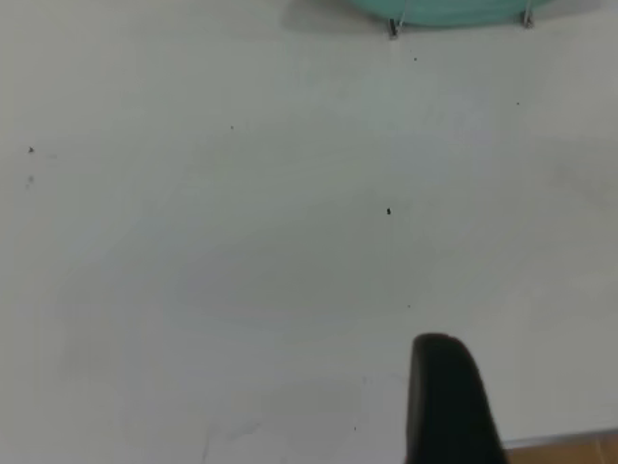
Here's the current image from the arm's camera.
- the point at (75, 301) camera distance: 0.452 m.
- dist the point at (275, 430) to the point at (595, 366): 0.167 m.
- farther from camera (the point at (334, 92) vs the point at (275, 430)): The point at (334, 92).
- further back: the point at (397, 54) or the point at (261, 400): The point at (397, 54).
